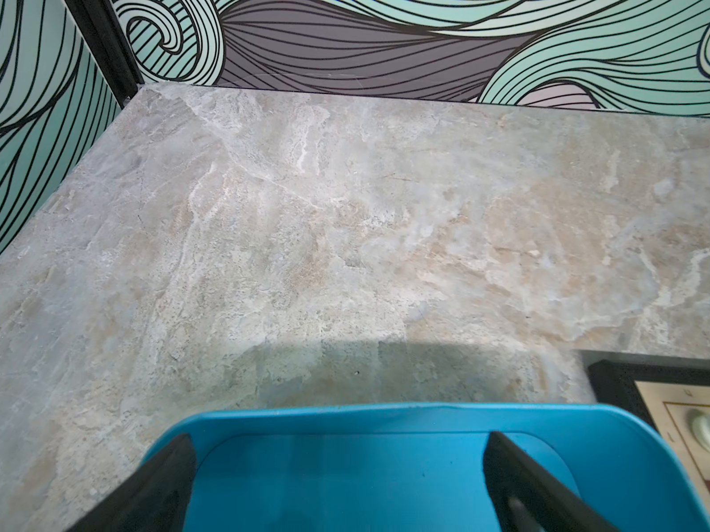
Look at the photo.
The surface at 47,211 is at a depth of 22 cm.
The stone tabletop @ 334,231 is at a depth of 23 cm.
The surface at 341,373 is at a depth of 17 cm.
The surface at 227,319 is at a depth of 19 cm.
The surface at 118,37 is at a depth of 34 cm.
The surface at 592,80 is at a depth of 40 cm.
